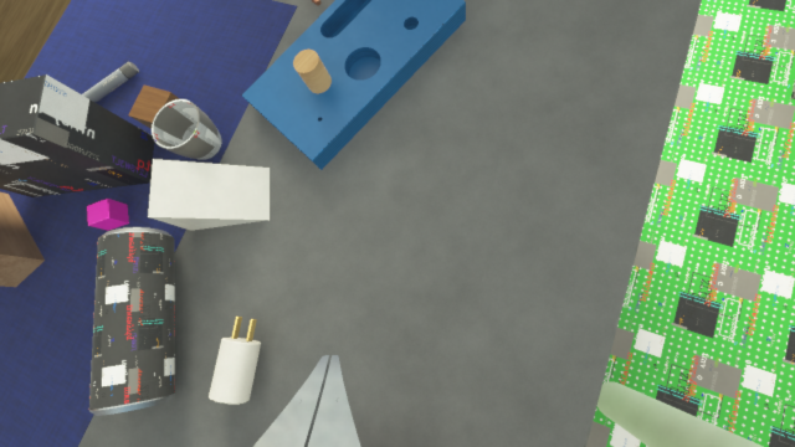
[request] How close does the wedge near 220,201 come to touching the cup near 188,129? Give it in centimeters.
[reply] about 1.1 centimetres
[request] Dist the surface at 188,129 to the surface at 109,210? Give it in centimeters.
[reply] about 9.8 centimetres
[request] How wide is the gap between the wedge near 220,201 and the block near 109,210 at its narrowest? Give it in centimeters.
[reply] about 6.5 centimetres
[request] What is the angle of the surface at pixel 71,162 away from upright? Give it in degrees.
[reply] about 0 degrees
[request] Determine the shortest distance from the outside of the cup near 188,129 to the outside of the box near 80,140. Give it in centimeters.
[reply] about 3.4 centimetres
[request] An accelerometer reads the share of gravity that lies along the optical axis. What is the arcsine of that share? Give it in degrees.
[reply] about 73 degrees
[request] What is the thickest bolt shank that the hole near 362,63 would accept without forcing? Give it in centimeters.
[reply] about 3.2 centimetres
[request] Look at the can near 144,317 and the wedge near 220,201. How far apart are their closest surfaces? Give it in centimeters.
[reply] about 0.8 centimetres
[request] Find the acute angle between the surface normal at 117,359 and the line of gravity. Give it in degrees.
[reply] about 19 degrees
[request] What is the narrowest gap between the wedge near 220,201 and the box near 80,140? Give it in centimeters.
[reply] about 4.6 centimetres
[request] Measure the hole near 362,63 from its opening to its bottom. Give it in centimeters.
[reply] about 1.3 centimetres
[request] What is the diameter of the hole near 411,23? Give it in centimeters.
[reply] about 1.3 centimetres
